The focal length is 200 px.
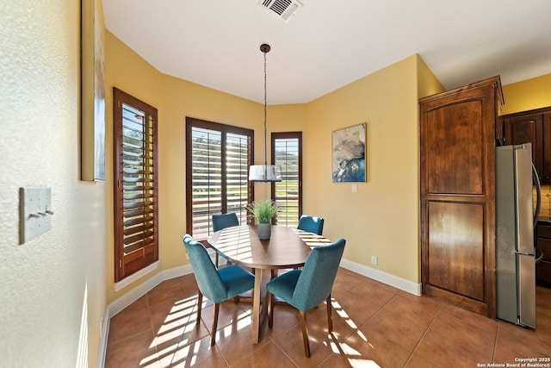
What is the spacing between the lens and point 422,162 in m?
2.52

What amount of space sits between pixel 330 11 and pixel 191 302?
3.37 metres

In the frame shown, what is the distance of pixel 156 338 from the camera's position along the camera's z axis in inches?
71.7

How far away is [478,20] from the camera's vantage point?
77.8 inches

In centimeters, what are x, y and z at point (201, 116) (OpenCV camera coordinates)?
(-119, -108, 325)

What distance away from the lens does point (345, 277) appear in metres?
2.98

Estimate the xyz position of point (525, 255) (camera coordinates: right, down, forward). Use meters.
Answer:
(2.39, 0.68, 1.94)

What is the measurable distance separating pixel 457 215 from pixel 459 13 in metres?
2.01

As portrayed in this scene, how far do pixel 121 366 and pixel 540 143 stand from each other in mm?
5160

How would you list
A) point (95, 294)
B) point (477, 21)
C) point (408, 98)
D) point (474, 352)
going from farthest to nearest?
1. point (408, 98)
2. point (477, 21)
3. point (474, 352)
4. point (95, 294)

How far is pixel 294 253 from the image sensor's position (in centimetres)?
182

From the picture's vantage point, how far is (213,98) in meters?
3.37

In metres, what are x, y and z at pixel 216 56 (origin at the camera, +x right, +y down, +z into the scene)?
(-0.74, -1.59, 2.54)

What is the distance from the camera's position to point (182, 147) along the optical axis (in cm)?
306

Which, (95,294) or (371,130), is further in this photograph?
(371,130)

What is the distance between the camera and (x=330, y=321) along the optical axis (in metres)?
1.86

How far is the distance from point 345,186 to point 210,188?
87.5 inches

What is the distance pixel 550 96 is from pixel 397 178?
2.46 metres

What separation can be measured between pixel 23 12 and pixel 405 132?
10.3 feet

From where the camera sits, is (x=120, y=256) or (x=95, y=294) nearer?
(x=95, y=294)

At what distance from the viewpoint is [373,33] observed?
85.1 inches

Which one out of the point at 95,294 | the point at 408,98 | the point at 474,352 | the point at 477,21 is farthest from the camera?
the point at 408,98

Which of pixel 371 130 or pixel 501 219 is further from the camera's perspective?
pixel 371 130
